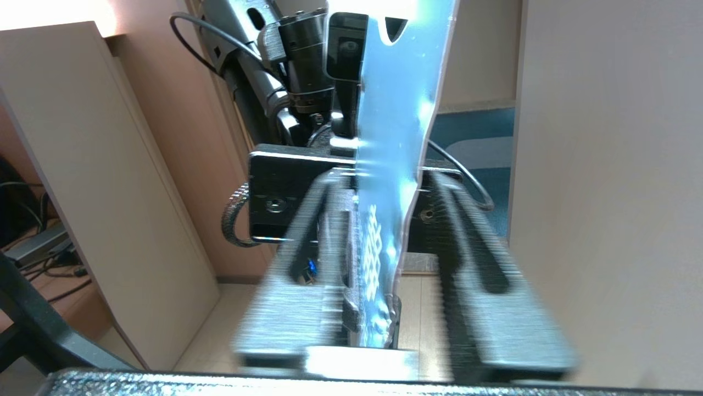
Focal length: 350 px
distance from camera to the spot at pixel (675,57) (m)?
approx. 0.372 m
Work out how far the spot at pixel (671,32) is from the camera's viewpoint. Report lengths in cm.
approx. 37.6 cm
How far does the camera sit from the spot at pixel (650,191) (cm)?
approx. 42.7 cm
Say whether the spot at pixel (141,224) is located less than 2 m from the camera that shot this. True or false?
true
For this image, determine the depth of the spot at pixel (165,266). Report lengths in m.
approx. 1.181 m
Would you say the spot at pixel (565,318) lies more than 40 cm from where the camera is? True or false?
true
